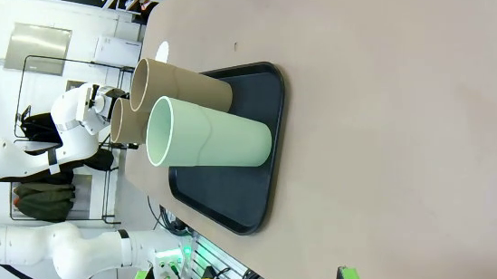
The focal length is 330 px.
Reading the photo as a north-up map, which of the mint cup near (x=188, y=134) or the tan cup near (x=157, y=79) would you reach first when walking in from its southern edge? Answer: the mint cup
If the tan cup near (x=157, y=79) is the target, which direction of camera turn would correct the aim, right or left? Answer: left
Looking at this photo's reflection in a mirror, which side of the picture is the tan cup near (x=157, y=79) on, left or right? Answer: right
